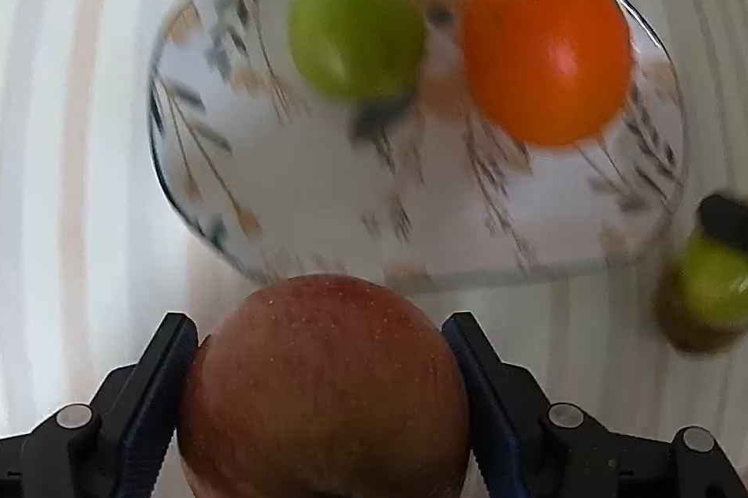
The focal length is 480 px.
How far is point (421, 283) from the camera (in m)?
0.220
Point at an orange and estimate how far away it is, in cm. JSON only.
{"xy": [547, 47], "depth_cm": 16.6}
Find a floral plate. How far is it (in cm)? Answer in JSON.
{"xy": [411, 193], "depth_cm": 21.7}
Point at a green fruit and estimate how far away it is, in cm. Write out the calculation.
Pixel: (354, 26)
Edge pixels: (288, 29), (425, 29)
Span in pixels = 425 - 288 = 137 px
True span ≈ 5.5 cm
Depth = focal length * true span / span in pixels = 480 * 5.5 / 137 = 19.3 cm
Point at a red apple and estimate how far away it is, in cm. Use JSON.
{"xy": [323, 428], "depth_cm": 7.2}
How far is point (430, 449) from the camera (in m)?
0.074
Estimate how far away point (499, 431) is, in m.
0.074
